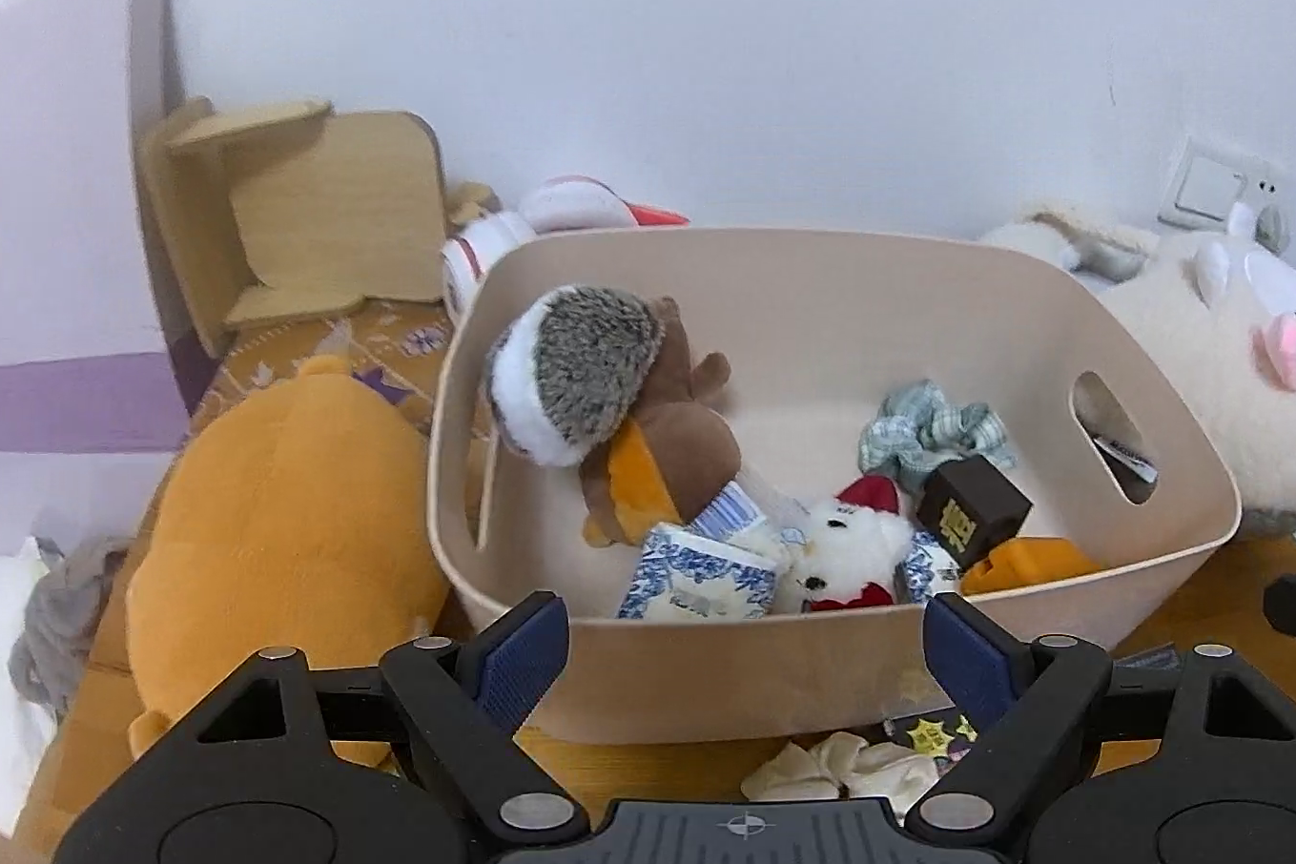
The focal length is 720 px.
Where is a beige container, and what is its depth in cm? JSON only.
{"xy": [821, 319], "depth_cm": 38.4}
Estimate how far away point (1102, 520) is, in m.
0.333
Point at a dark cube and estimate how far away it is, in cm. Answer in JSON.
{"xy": [975, 509], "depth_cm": 31.3}
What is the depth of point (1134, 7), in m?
0.423
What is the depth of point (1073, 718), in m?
0.077
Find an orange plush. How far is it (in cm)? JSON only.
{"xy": [291, 518], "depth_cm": 20.9}
